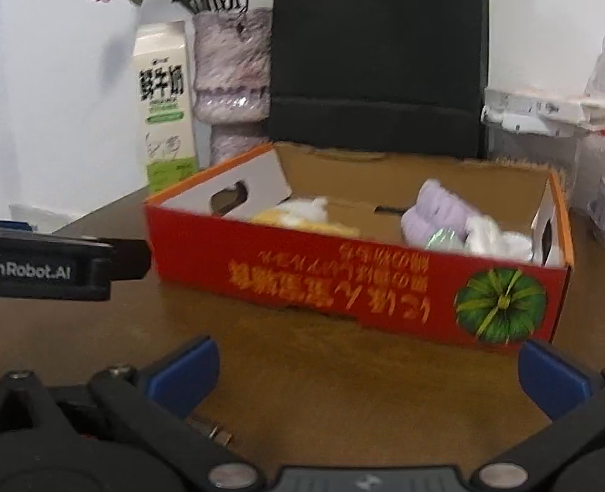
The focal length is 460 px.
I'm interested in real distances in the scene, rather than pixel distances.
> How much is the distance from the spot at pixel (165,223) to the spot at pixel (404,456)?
I get 25.2 cm.
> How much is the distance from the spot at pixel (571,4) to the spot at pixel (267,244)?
I get 46.0 cm.
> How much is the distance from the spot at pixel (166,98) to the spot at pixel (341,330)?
I get 40.4 cm.
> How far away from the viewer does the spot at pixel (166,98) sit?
I'd say 56.1 cm.
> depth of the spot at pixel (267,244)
I'd say 32.2 cm.
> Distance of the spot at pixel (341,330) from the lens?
31.7 cm from the camera.
